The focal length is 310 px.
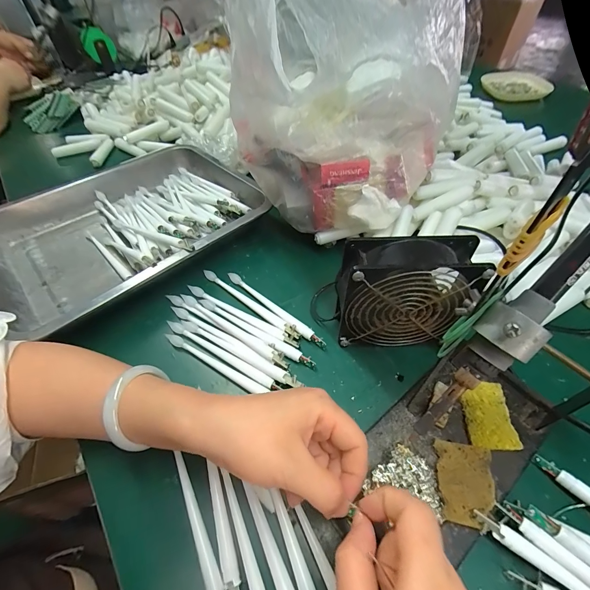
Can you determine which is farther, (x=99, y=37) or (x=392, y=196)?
(x=99, y=37)

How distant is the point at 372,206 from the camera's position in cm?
36.0

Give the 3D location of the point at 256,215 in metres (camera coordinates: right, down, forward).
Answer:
(-0.051, -0.106, 0.410)

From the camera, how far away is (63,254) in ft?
1.371

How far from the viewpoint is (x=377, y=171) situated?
0.345m

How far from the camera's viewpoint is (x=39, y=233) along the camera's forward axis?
0.429 m

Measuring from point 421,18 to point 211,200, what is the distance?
31.8 centimetres

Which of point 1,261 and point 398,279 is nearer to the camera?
point 398,279

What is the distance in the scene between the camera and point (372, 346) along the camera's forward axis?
333 millimetres

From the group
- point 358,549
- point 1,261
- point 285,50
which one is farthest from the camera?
point 1,261

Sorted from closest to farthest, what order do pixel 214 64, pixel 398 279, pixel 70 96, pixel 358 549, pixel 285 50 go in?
pixel 358 549 < pixel 398 279 < pixel 285 50 < pixel 214 64 < pixel 70 96

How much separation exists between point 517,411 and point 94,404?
1.158 feet

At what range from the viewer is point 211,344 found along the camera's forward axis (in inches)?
13.07

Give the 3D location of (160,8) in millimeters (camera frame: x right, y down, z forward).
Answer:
(-291, -622, 669)

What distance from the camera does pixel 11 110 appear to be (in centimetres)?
63.2

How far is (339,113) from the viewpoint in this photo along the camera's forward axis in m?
0.336

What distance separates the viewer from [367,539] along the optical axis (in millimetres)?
173

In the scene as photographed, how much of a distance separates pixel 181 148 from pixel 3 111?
1.433 feet

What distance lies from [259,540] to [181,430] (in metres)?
0.109

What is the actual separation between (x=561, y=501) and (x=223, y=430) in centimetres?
27.0

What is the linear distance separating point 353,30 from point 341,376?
0.953 feet

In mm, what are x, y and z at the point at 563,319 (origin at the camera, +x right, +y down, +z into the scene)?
(292, 27, 336)

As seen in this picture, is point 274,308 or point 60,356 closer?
point 60,356
